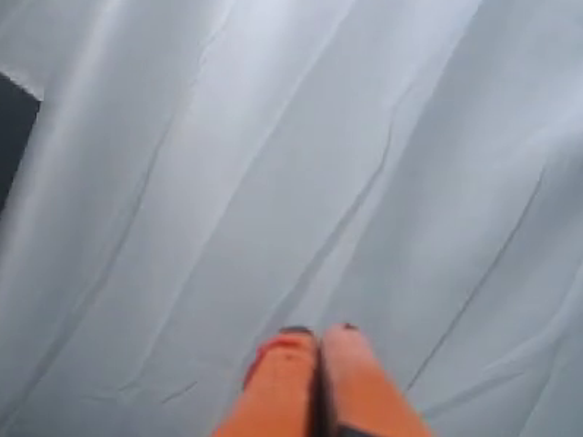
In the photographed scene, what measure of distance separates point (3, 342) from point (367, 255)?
1.223 feet

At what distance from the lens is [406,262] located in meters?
0.760

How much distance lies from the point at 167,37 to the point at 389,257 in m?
0.322

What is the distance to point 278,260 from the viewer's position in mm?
751

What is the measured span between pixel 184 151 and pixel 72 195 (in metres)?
0.118

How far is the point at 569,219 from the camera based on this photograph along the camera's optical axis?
0.775m

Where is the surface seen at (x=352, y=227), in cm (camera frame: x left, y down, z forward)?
(-6.4, 0.9, 75.2)

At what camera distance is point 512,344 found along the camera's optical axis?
77.0 centimetres

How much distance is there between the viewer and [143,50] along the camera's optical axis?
720 millimetres

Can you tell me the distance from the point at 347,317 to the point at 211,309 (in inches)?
5.58

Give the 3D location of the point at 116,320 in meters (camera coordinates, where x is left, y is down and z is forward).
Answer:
(0.177, 0.103, 0.742)

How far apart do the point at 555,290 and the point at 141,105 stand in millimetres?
478

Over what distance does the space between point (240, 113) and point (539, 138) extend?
12.69 inches

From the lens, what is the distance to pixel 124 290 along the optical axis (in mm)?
739

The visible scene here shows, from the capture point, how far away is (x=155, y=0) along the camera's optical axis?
718 millimetres

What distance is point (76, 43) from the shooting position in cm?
71.3

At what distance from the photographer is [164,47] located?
2.371ft

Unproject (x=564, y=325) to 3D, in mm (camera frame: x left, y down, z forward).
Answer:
(-294, 114, 776)
